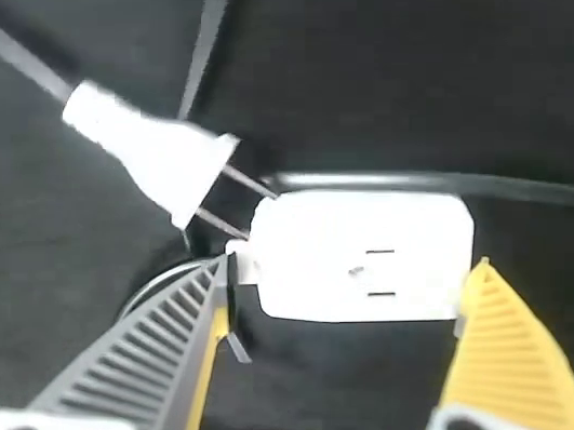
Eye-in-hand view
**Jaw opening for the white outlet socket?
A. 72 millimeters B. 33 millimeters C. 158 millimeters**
B. 33 millimeters

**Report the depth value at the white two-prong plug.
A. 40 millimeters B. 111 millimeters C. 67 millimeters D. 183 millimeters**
B. 111 millimeters

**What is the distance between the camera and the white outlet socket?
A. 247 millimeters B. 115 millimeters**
B. 115 millimeters

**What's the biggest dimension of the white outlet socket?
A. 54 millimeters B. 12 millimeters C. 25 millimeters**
A. 54 millimeters

